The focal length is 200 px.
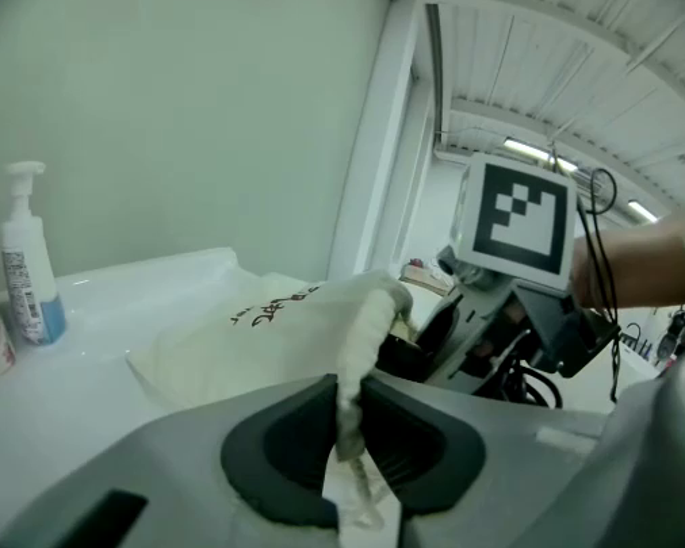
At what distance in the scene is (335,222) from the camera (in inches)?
44.81

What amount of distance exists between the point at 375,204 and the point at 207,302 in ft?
3.547

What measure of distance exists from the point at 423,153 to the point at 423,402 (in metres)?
3.196

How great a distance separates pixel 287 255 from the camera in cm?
81.9

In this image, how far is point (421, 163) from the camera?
2.538 m

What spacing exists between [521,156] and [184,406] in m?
4.640

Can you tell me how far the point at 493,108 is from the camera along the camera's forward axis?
189.1cm

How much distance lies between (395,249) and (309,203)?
2171mm

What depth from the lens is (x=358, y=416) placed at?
0.090 meters

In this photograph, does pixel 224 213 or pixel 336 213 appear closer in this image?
pixel 224 213

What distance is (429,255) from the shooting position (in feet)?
12.875

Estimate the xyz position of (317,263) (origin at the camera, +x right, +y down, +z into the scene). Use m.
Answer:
(-0.135, -0.058, 1.088)

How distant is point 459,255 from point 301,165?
2.545 feet

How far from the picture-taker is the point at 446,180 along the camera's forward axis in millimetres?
3541

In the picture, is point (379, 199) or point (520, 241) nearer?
point (520, 241)

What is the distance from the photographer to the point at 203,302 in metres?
0.297

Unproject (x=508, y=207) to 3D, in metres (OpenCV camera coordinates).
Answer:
(0.072, -0.029, 0.072)

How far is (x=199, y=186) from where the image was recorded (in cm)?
40.0

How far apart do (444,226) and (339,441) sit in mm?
4300

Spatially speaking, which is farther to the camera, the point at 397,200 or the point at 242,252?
the point at 397,200

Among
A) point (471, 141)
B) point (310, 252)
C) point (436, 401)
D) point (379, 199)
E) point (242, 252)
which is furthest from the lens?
point (471, 141)

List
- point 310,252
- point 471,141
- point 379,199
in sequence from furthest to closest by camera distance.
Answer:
1. point 471,141
2. point 379,199
3. point 310,252

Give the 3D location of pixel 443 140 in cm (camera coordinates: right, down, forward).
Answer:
(178.1, -240.5, 304.5)
